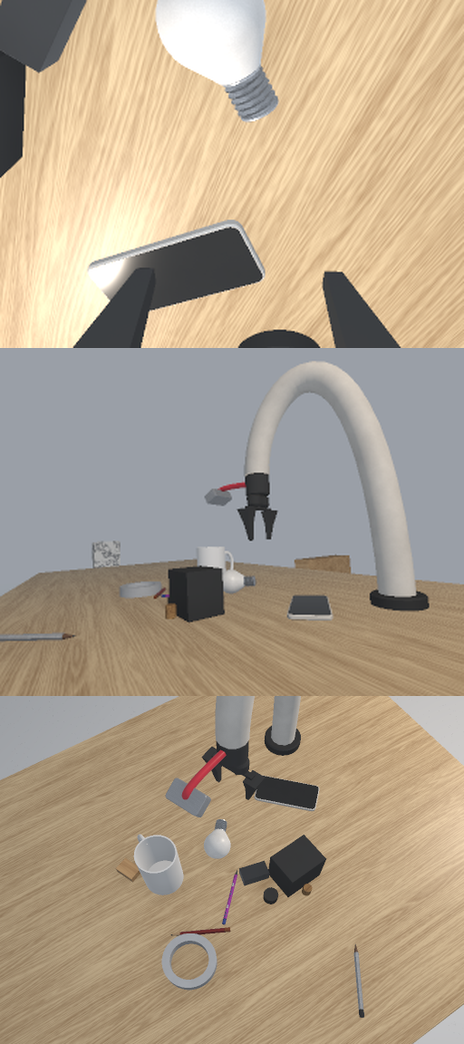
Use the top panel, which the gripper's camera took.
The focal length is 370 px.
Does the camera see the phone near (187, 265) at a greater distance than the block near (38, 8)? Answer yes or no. Yes
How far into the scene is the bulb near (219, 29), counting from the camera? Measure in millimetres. 167 millimetres
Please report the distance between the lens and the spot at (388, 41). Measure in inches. 8.8 inches
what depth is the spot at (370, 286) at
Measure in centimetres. 34.2 centimetres
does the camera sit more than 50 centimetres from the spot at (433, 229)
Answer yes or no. No
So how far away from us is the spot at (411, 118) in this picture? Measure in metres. 0.251 metres
